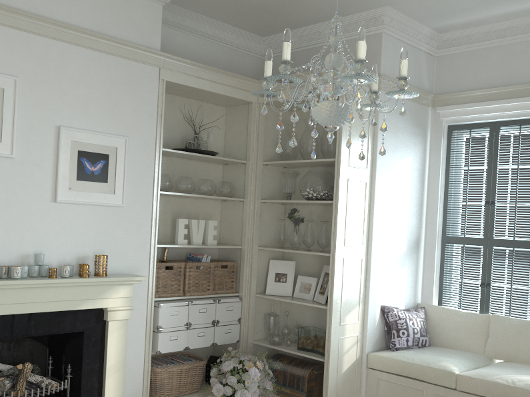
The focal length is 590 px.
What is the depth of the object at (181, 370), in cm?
484.0
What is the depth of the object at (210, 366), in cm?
507.4
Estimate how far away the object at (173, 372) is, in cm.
477.7
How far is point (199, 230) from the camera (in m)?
4.857
